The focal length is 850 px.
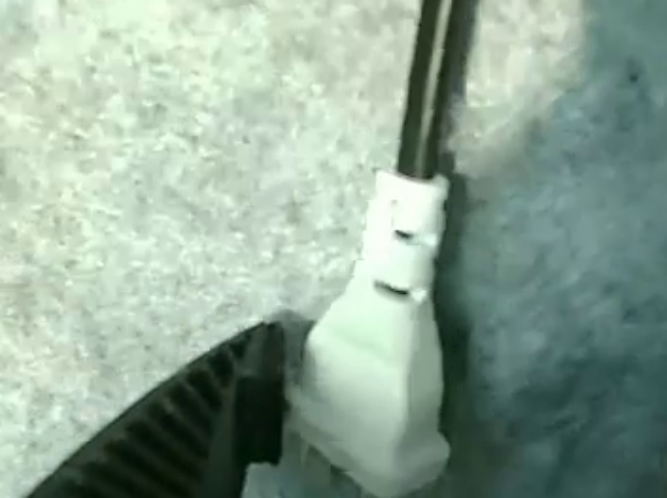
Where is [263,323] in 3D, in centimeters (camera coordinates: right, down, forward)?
(-1.0, 1.0, 11.8)

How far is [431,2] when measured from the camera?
0.10m

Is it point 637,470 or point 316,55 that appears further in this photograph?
point 637,470

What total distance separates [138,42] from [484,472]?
78 mm

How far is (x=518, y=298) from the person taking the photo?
0.11m

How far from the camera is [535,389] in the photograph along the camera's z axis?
120 mm

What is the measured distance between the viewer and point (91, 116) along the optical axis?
0.11 meters

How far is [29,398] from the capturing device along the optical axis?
12.8cm

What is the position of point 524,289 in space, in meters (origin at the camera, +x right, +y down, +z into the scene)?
(0.025, 0.005, 0.114)

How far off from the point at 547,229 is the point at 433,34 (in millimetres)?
30

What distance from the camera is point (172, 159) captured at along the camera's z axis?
11.0cm

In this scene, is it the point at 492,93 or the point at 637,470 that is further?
the point at 637,470

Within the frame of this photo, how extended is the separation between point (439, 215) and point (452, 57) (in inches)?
0.79

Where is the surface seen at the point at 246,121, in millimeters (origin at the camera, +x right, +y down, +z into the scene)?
(-11, -16, 107)

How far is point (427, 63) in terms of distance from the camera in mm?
100

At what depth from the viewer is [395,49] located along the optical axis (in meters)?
0.10

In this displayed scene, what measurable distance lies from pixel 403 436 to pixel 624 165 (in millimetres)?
45

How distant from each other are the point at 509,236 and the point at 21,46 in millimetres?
66

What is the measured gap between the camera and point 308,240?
0.11 meters
